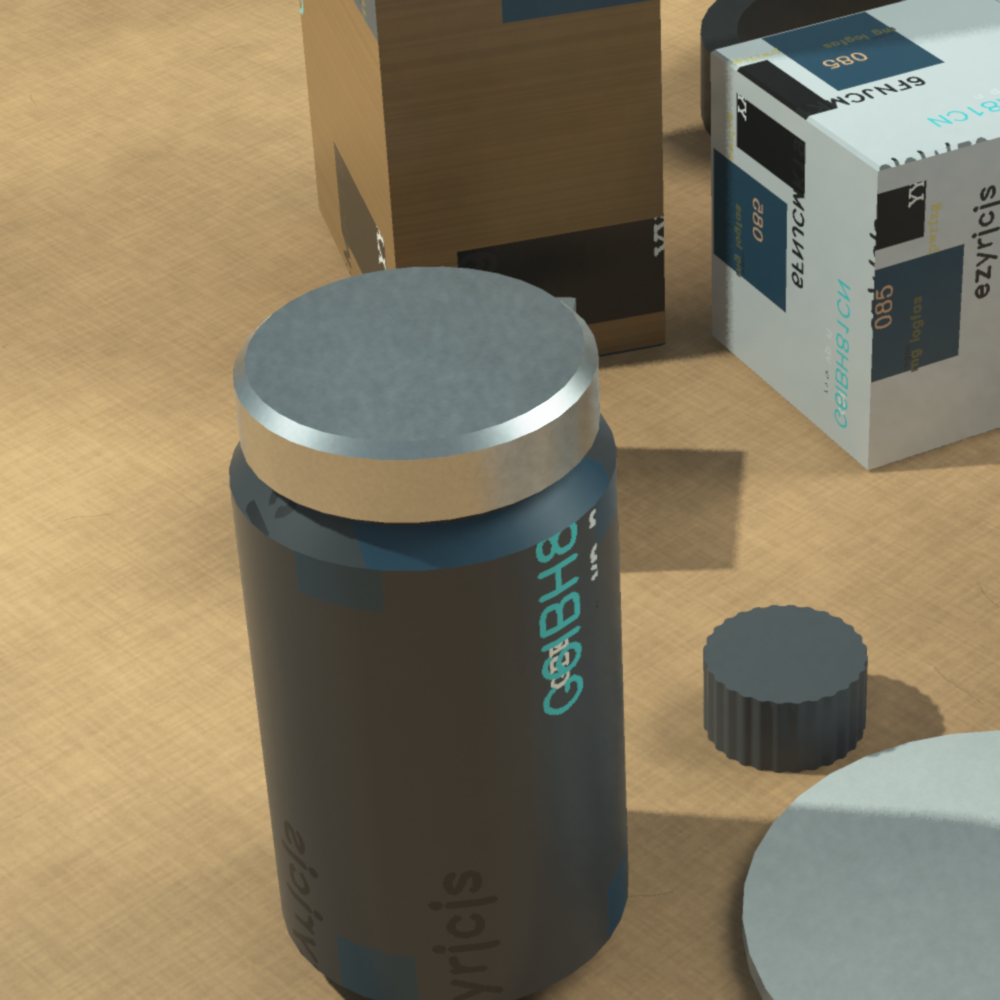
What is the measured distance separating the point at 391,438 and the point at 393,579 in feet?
0.073

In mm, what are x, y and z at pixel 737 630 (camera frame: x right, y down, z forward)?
(45, 25, 517)

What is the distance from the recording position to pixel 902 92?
577 millimetres

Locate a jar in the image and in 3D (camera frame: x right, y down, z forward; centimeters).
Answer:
(435,630), at (-1.0, 2.0, 40.8)

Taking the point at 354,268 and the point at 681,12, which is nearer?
the point at 354,268

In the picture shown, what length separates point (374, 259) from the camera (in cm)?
63.4

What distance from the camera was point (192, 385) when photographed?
63.4cm

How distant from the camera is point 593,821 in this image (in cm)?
44.5

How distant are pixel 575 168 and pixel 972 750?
0.571 ft

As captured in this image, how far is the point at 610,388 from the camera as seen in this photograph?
0.625 metres

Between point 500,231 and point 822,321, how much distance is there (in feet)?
0.250

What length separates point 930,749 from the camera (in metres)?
0.505

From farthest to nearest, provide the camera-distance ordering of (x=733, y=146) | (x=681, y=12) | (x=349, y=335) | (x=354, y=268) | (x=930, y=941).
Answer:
(x=681, y=12), (x=354, y=268), (x=733, y=146), (x=930, y=941), (x=349, y=335)

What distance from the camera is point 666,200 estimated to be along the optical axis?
2.298 feet

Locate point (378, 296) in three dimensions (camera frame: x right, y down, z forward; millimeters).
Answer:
(-19, -32, 430)

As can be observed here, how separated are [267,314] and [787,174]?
14.3 cm

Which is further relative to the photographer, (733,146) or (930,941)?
(733,146)

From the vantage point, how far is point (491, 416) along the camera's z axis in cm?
39.9
